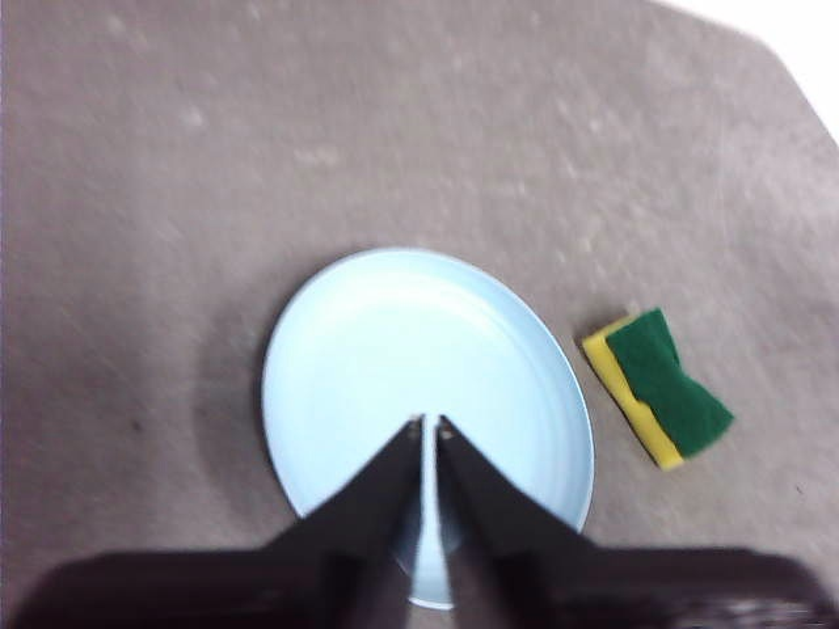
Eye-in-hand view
If you kept only the pixel columns with index below width / 2, would the sponge still be visible?

no

If every pixel's y were replaced by height minus y, which side would the sponge land on, left or right?

right

